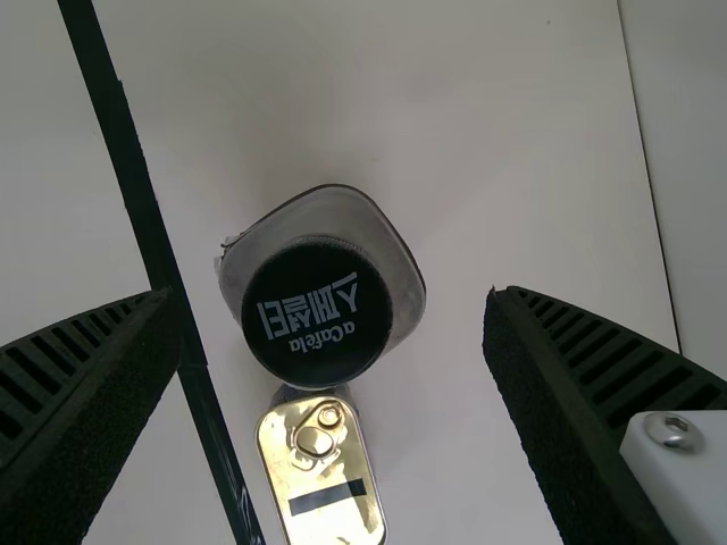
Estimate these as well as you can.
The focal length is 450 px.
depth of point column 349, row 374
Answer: 11.7 centimetres.
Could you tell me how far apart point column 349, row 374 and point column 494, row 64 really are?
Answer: 23.2 centimetres.
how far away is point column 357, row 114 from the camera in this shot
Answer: 26.9 centimetres.
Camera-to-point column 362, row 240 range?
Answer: 12.4 centimetres.
